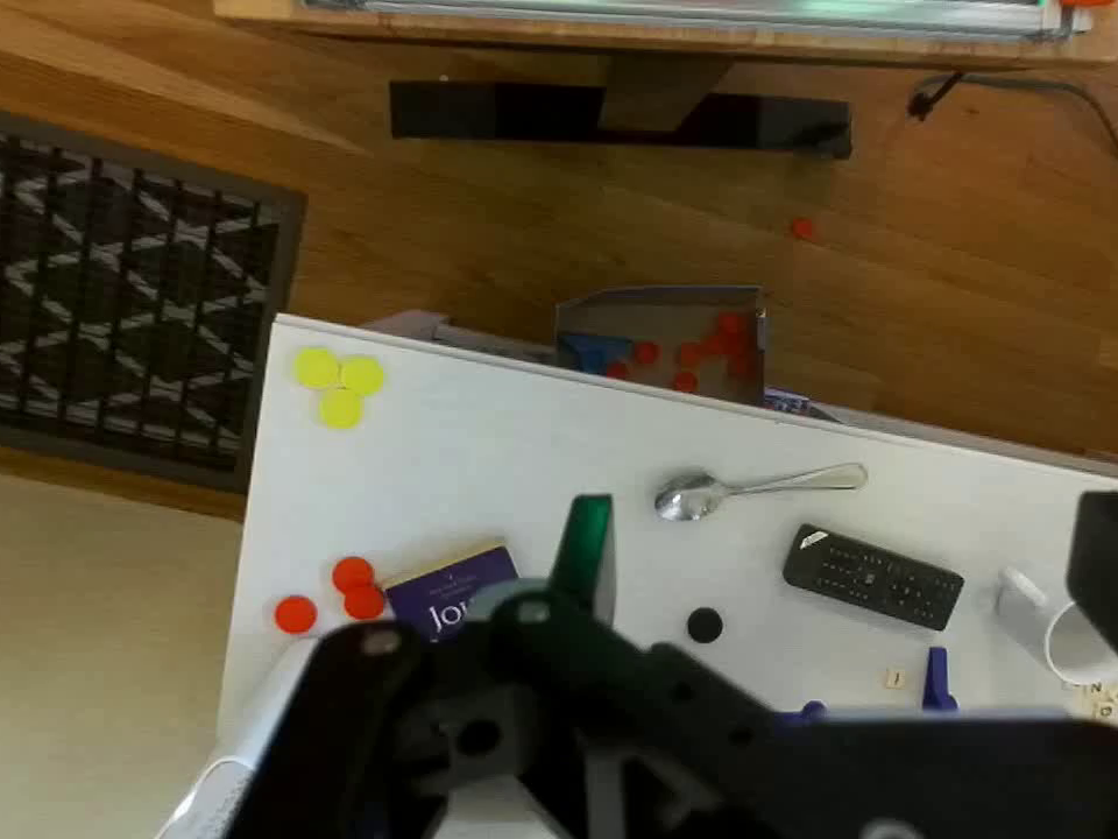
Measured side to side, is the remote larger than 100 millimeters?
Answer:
No
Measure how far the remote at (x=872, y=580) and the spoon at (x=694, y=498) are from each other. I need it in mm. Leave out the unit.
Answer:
179
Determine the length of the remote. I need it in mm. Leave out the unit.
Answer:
156
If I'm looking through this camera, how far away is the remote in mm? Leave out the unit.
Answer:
754
